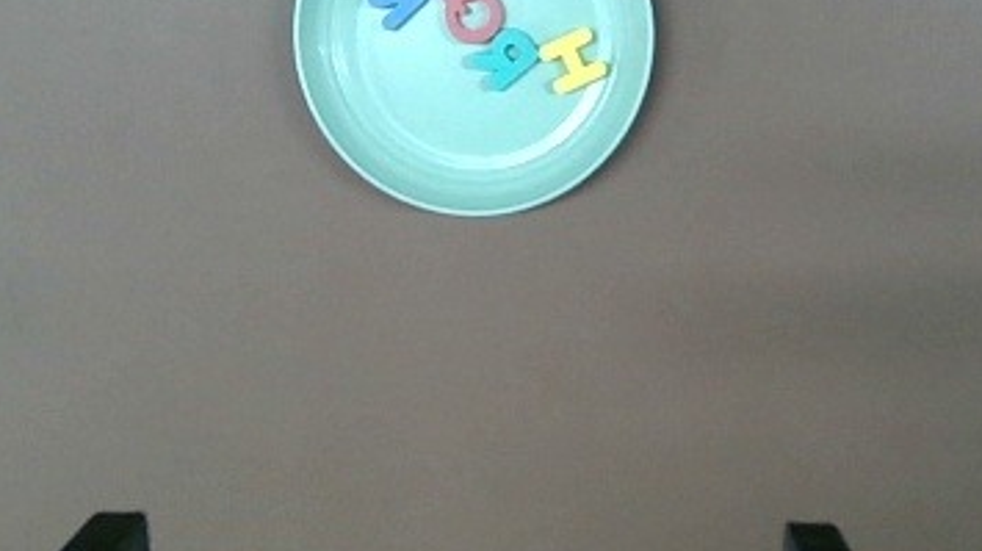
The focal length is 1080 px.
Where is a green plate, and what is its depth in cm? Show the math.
Position in the image: (349, 109)
Endpoints: (294, 33), (654, 33)
Span in the image = 654 - 294 = 360 px
Physical span ≈ 20.0 cm
Distance from the camera = focal length × physical span / span in the image = 1080 × 20.0 / 360 = 60.0 cm
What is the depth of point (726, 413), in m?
0.64
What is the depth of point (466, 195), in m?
0.61
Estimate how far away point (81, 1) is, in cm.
62.3
